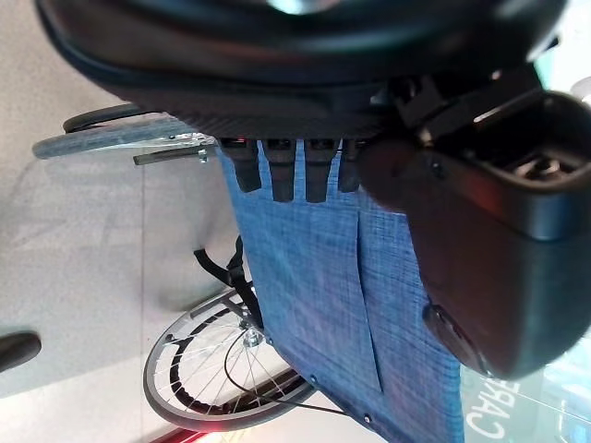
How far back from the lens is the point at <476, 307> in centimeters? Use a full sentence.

The z-distance from the camera to the point at <476, 307> is 6.5 centimetres.

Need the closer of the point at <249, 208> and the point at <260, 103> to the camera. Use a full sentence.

Measured from the camera, the closer of the point at <249, 208> and the point at <260, 103> is the point at <260, 103>.

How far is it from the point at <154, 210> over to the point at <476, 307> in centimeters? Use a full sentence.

A straight line from the point at <154, 210> to the point at <476, 307> would be 78.8 centimetres long.

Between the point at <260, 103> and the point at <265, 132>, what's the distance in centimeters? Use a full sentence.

The point at <260, 103> and the point at <265, 132> are 1.9 centimetres apart.

